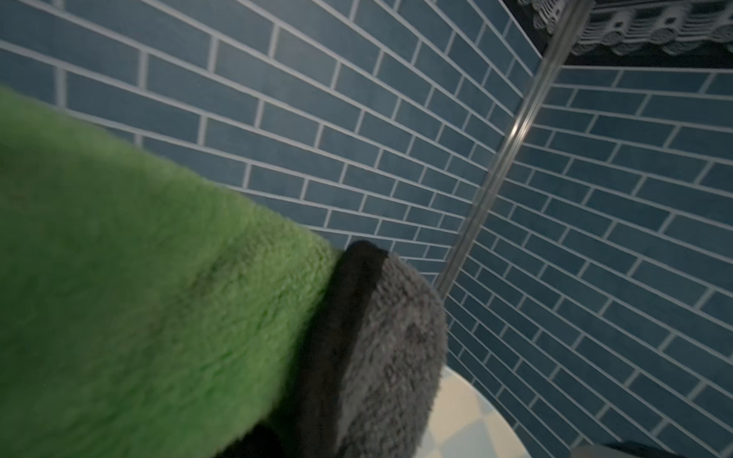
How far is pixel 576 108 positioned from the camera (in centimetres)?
60.1

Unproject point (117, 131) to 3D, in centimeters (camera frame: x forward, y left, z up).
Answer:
(31.1, 26.8, 9.7)

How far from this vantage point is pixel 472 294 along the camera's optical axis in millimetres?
728

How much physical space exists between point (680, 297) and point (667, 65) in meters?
0.37

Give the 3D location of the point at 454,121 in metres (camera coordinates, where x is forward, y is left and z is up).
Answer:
(0.573, -0.176, 0.198)

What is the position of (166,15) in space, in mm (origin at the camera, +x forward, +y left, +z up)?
(294, 200, 199)

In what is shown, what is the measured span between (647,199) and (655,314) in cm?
18.8

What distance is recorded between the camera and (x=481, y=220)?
723 mm

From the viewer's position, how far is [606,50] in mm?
566

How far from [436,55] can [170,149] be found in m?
0.42

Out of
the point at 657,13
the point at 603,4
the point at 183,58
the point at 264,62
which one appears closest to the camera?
the point at 183,58

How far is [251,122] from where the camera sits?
37.9 cm

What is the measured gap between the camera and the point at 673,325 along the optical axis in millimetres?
455

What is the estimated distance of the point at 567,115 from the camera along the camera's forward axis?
612mm

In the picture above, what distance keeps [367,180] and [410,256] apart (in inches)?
9.64

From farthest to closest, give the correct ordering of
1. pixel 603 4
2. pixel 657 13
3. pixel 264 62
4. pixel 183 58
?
pixel 603 4
pixel 657 13
pixel 264 62
pixel 183 58

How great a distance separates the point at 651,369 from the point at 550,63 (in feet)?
1.91

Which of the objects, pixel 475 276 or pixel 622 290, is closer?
pixel 622 290

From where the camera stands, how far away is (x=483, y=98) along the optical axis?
0.59m

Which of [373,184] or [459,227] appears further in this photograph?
[459,227]

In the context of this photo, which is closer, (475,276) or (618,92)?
(618,92)

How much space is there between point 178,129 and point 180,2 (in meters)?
0.12

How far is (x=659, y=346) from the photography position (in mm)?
463
